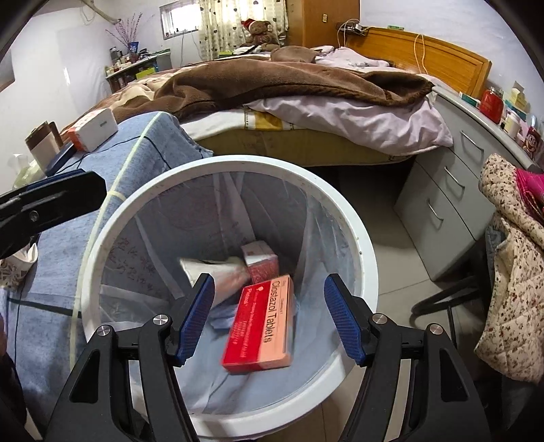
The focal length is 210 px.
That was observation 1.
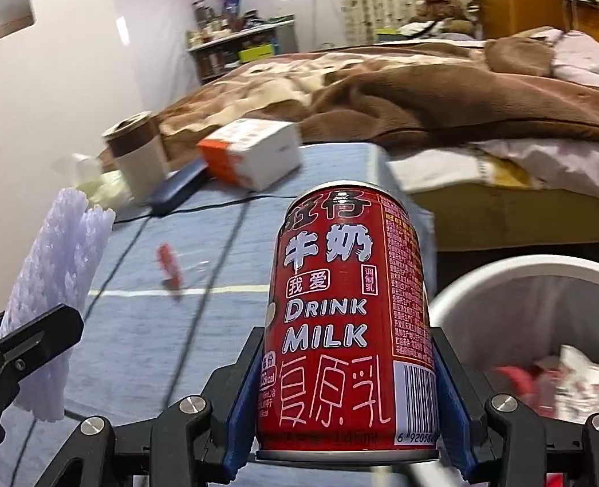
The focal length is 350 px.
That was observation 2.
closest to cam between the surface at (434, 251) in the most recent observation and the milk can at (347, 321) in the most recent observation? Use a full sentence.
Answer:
Out of the surface at (434, 251) in the most recent observation and the milk can at (347, 321) in the most recent observation, closest to the camera is the milk can at (347, 321) in the most recent observation.
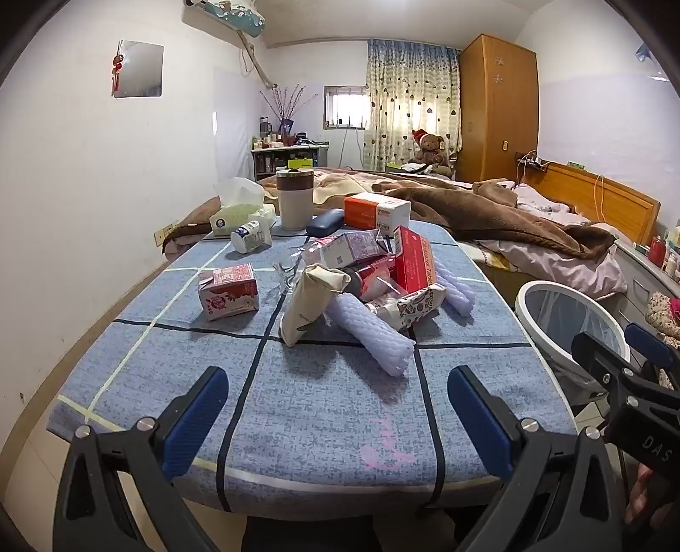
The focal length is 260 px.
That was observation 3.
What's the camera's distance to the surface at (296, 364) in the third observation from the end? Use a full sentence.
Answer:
From where the picture was taken, the surface at (296, 364) in the third observation from the end is about 12.9 cm away.
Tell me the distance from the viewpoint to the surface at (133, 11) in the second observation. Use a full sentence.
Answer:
Looking through the camera, the surface at (133, 11) in the second observation is about 167.2 cm away.
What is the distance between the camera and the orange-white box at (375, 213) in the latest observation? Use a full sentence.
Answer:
The depth of the orange-white box at (375, 213) in the latest observation is 55.3 cm.
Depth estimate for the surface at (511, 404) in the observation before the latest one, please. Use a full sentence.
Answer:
The camera is separated from the surface at (511, 404) in the observation before the latest one by 6.7 cm.
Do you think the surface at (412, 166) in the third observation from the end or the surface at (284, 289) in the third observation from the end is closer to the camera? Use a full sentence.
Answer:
Comparing the surface at (412, 166) in the third observation from the end and the surface at (284, 289) in the third observation from the end, the smaller distance from the camera belongs to the surface at (284, 289) in the third observation from the end.
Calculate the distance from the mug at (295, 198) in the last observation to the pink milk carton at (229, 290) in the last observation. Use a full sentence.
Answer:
The direct distance between the mug at (295, 198) in the last observation and the pink milk carton at (229, 290) in the last observation works out to 32.5 cm.
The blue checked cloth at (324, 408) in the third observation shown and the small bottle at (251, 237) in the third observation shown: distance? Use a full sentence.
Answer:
The Euclidean distance from the blue checked cloth at (324, 408) in the third observation shown to the small bottle at (251, 237) in the third observation shown measures 35.8 cm.
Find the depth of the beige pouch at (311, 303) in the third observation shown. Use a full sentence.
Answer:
From where the picture was taken, the beige pouch at (311, 303) in the third observation shown is about 24.6 cm away.
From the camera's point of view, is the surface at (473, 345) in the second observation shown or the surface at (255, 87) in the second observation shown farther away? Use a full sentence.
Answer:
Comparing the surface at (473, 345) in the second observation shown and the surface at (255, 87) in the second observation shown, the more distant object is the surface at (255, 87) in the second observation shown.
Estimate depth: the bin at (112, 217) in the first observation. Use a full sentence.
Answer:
The bin at (112, 217) in the first observation is at a depth of 17.0 cm.
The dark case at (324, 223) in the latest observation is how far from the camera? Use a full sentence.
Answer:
Relative to the camera, the dark case at (324, 223) in the latest observation sits at a depth of 56.2 cm.
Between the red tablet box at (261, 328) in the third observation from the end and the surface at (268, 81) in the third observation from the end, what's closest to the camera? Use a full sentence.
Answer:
In the comparison between the red tablet box at (261, 328) in the third observation from the end and the surface at (268, 81) in the third observation from the end, the closer to the camera is the red tablet box at (261, 328) in the third observation from the end.
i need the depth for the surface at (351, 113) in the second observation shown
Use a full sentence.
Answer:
The surface at (351, 113) in the second observation shown sits 73.4 cm from the camera.
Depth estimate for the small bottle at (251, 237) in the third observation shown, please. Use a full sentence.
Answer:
The distance from the camera to the small bottle at (251, 237) in the third observation shown is 46.7 cm.
